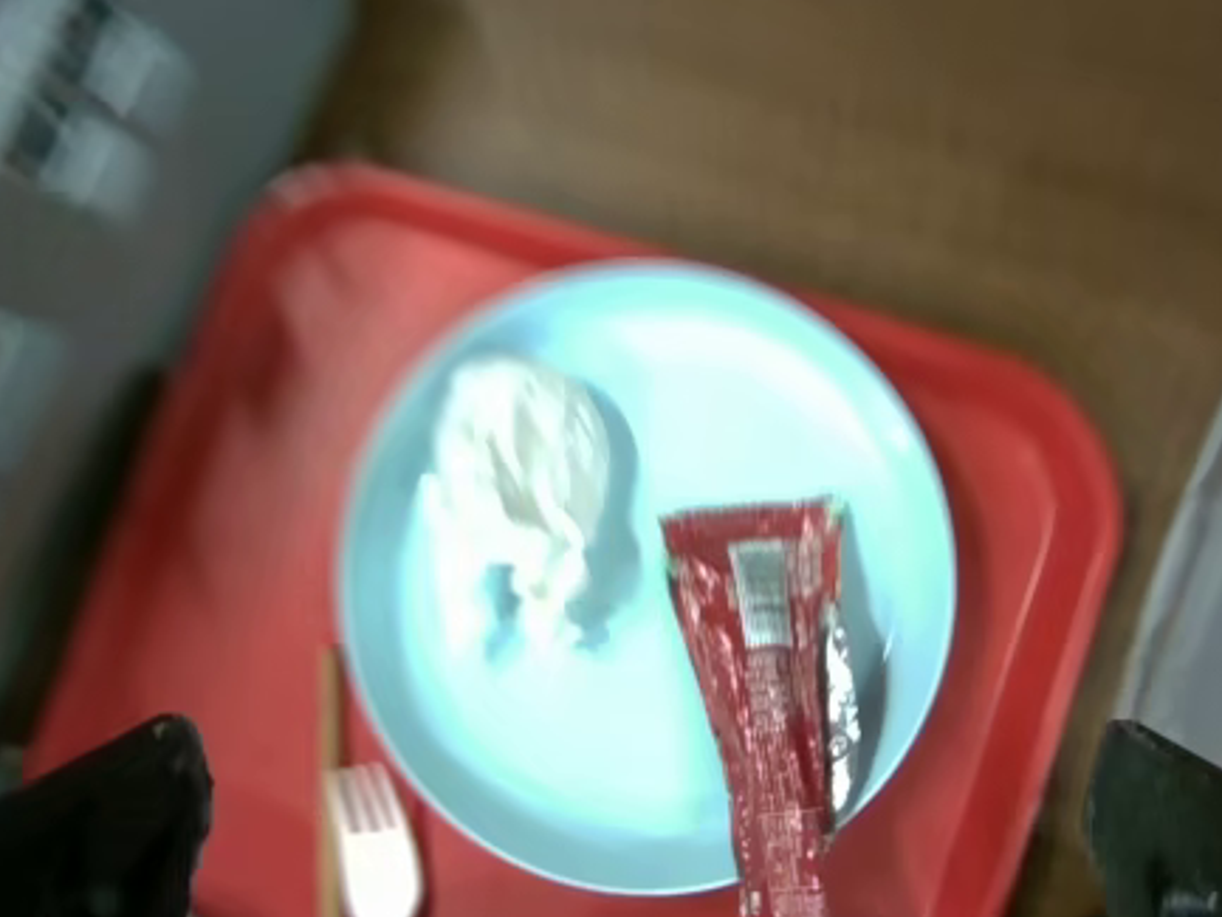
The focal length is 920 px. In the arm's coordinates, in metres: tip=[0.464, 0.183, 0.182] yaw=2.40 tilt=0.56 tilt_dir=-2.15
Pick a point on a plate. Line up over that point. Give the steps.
Plate: at (551, 743)
Going straight down, the gripper lands at: (711, 622)
Offset right in the picture ≈ -0.051 m
Offset up in the picture ≈ -0.040 m
Picture right, in the arm's axes = (cos(yaw), sin(yaw)) = (cos(2.40), sin(2.40)) = (-0.737, 0.675)
Picture up, in the arm's axes = (-sin(yaw), cos(yaw)) = (-0.675, -0.737)
Move = offset right * picture right + offset up * picture up = -0.051 * (-0.737, 0.675) + (-0.040) * (-0.675, -0.737) = (0.065, -0.005) m
New position = tip + move = (0.464, 0.183) + (0.065, -0.005) = (0.529, 0.178) m
Distance to move = sqrt(0.065^2 + (-0.005)^2) = 0.065 m
Lined up before the move (within 0.02 m)? 0.065 >= 0.02, so no
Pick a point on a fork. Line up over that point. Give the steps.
Fork: at (376, 847)
Going straight down, the gripper lands at: (711, 622)
Offset right in the picture ≈ -0.107 m
Offset up in the picture ≈ -0.073 m
Picture right, in the arm's axes = (cos(yaw), sin(yaw)) = (cos(2.40), sin(2.40)) = (-0.737, 0.675)
Picture up, in the arm's axes = (-sin(yaw), cos(yaw)) = (-0.675, -0.737)
Move = offset right * picture right + offset up * picture up = -0.107 * (-0.737, 0.675) + (-0.073) * (-0.675, -0.737) = (0.128, -0.018) m
New position = tip + move = (0.464, 0.183) + (0.128, -0.018) = (0.592, 0.165) m
Distance to move = sqrt(0.128^2 + (-0.018)^2) = 0.129 m
Lined up before the move (within 0.02 m)? 0.129 >= 0.02, so no
